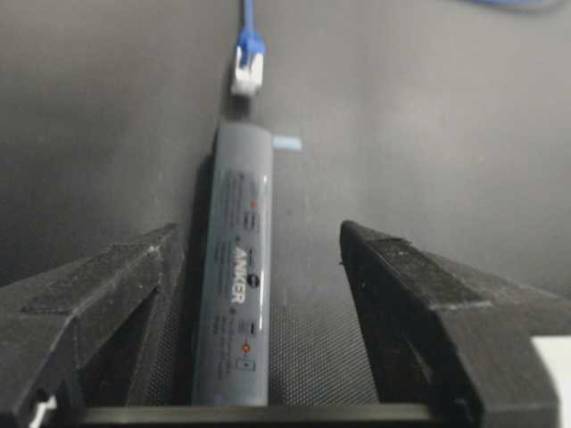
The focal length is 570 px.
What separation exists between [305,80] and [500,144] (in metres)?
0.11

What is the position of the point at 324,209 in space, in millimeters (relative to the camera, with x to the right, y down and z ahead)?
(21, -1, 240)

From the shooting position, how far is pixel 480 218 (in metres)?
0.26

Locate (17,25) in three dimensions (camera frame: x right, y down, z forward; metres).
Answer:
(-0.130, -0.093, 0.284)

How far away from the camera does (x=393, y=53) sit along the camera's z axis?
34.5 centimetres

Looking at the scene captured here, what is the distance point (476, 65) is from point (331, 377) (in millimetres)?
248

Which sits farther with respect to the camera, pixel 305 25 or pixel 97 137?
pixel 305 25

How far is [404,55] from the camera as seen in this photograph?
348 mm

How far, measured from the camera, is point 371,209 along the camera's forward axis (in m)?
0.25

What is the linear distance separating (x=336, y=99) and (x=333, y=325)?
0.14 m

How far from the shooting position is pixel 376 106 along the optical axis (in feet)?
0.99

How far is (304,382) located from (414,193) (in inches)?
4.45

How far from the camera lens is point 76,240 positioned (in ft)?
0.66

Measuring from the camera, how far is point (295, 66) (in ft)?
1.03

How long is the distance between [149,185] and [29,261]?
0.05 meters

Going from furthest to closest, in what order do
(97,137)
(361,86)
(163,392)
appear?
(361,86) → (97,137) → (163,392)

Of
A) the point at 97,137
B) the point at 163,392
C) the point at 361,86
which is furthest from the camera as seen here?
the point at 361,86

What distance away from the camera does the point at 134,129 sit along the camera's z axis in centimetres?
24.6

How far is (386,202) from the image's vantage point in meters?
0.25

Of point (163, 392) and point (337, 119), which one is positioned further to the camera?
point (337, 119)

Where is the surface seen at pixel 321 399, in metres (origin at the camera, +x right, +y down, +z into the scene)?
(0.015, 0.061, 0.182)

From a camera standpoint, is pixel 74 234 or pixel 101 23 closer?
pixel 74 234

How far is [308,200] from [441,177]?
0.07 meters
